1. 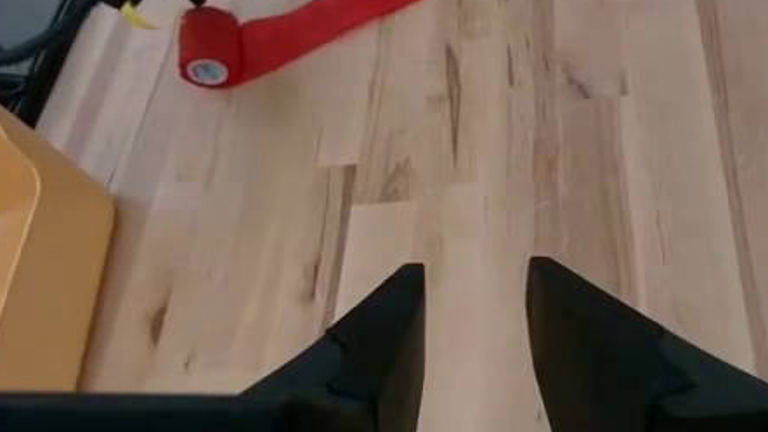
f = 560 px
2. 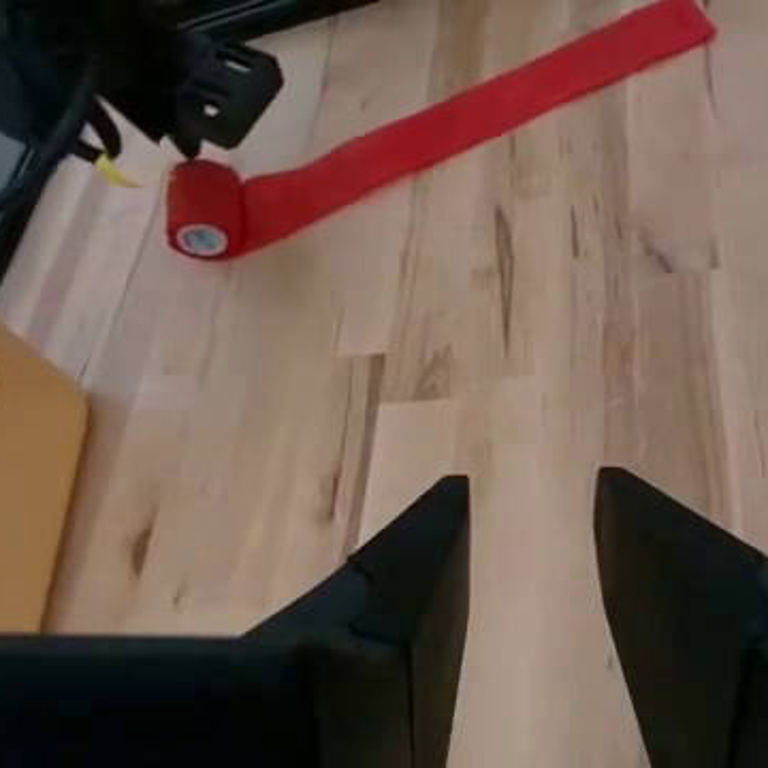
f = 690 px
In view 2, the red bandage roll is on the left.
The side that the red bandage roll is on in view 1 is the left.
